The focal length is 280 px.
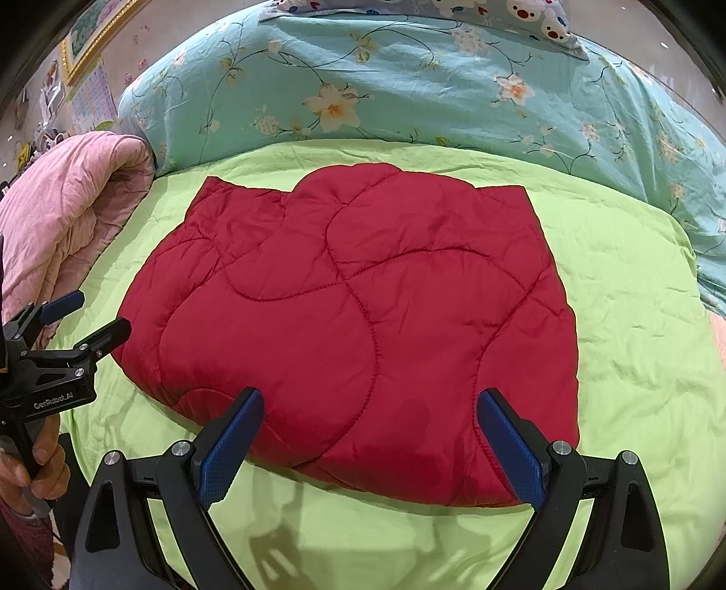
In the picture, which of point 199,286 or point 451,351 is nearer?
point 451,351

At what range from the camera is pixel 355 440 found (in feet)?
0.489

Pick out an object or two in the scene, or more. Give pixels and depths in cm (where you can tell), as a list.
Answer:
- lime-green bed [635,282]
- red quilted jacket [354,309]: 18.8 cm

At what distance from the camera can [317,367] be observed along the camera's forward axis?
0.168 m

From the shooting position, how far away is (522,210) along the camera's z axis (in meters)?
0.240

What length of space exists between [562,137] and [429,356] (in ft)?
1.560

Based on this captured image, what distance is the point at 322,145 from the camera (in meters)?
0.453

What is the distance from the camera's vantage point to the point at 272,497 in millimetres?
178

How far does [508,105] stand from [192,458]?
1.773 feet

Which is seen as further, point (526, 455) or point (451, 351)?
point (451, 351)

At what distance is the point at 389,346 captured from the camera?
172mm

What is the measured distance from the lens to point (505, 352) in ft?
0.536

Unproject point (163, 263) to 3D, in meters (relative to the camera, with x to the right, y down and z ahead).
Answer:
(-0.241, -0.055, 0.265)

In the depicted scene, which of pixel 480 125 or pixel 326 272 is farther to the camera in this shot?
pixel 480 125

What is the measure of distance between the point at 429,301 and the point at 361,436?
0.098 metres

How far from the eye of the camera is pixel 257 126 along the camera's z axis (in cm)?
44.2

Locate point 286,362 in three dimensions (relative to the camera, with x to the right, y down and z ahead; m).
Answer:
(-0.050, 0.034, 0.171)

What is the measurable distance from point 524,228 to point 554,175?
0.275 meters
